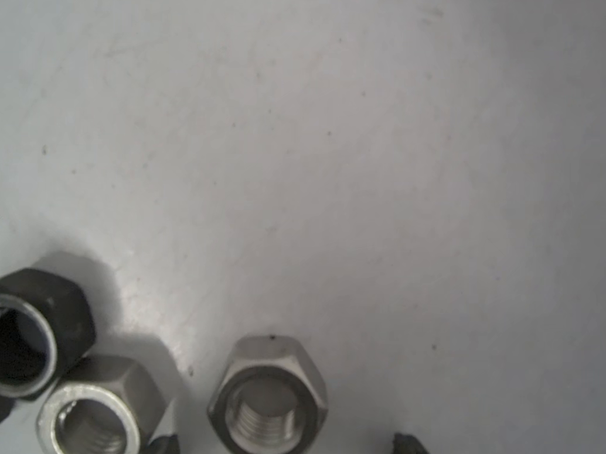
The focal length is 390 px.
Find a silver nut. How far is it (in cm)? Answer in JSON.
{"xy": [266, 410], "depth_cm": 9.4}
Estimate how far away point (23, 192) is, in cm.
8.9
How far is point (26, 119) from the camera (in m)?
0.086
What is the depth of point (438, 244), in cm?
8.8
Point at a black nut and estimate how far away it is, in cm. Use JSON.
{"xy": [4, 332], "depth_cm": 9.1}
